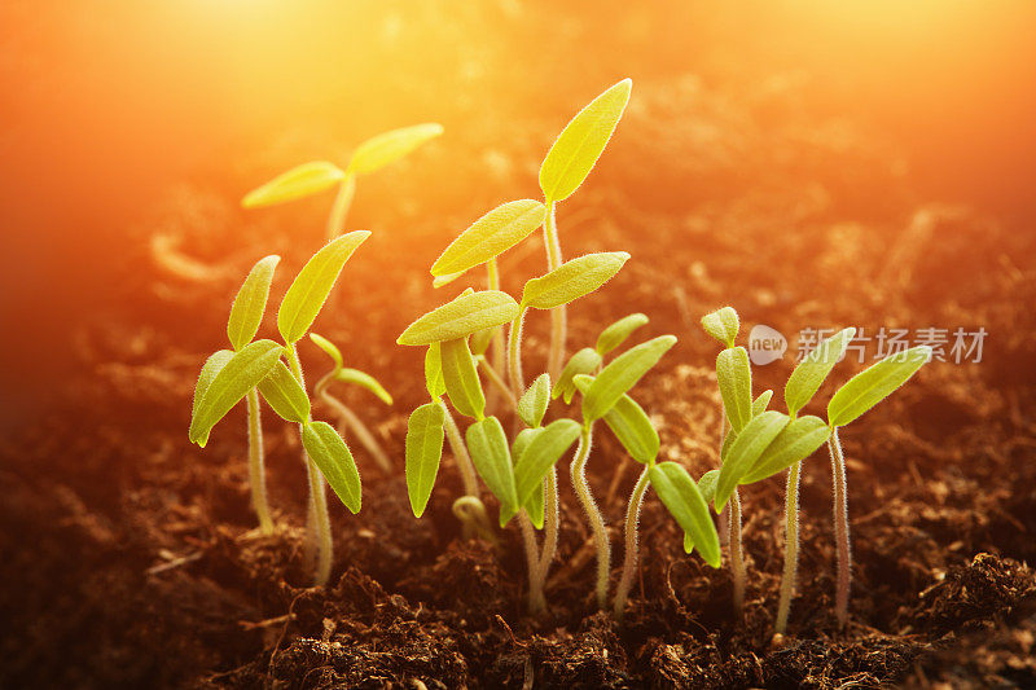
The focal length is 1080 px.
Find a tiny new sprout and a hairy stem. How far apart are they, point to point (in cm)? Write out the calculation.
Tiny new sprout: at (286, 385), depth ≈ 17.4 cm
Hairy stem: at (841, 531), depth ≈ 18.7 cm
Offset across the image ≈ 9.7 cm
Depth offset = 18.7 - 17.4 = 1.3 cm
Distance = √(offset across the image² + depth offset²) = √(9.7² + 1.3²) = 9.8 cm
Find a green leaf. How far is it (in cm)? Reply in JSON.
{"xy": [583, 143], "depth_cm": 17.3}
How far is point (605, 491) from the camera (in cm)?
21.9
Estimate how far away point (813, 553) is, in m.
0.207
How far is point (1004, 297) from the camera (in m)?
0.256
